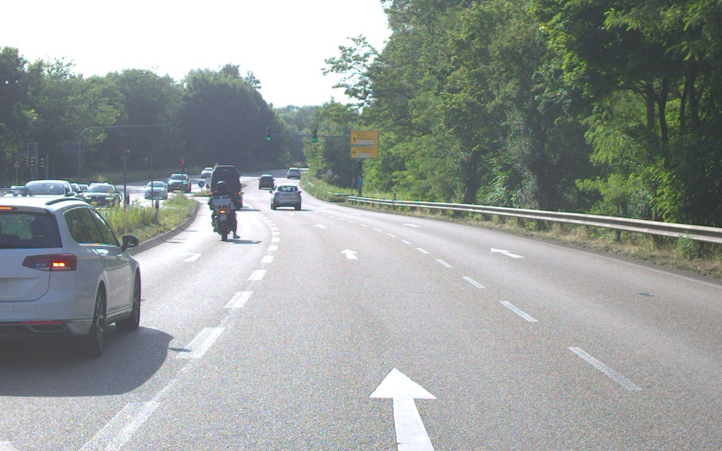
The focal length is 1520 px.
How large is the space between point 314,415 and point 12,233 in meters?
3.30

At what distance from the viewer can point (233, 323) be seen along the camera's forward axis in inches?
685

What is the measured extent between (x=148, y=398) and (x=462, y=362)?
333 cm

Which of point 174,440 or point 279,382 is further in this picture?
point 279,382

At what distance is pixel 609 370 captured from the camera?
12830 mm

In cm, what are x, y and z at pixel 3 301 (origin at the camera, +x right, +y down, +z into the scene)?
(-286, 60, 1216)

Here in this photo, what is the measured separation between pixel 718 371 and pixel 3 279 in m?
5.94

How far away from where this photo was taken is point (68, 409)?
1068 cm

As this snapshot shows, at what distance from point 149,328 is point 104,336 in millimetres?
3370

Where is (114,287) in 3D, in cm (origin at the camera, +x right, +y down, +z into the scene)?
(-226, 56, 1393)

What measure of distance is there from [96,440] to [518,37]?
51552 millimetres

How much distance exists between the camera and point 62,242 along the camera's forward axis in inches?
494

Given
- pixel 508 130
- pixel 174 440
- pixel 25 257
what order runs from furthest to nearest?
1. pixel 508 130
2. pixel 25 257
3. pixel 174 440

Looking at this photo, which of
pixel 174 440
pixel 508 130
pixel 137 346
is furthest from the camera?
pixel 508 130

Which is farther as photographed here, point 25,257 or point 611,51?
point 611,51

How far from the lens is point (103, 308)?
13475mm

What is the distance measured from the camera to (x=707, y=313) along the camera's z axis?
59.6 feet

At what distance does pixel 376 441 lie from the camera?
9.23m

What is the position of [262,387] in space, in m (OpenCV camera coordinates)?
(-0.76, 1.24, 11.73)

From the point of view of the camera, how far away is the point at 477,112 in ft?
223

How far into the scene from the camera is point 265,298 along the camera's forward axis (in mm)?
21041

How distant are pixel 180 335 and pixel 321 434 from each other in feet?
22.3

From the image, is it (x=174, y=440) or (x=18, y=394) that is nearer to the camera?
(x=174, y=440)
